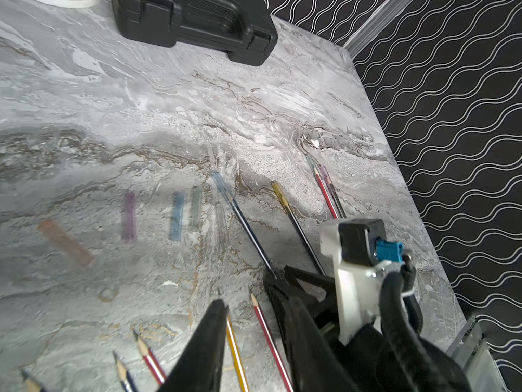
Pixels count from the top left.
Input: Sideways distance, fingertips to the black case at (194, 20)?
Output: left 3 inches
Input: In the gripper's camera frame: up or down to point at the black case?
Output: up
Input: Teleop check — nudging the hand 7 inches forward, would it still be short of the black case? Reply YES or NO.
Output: YES
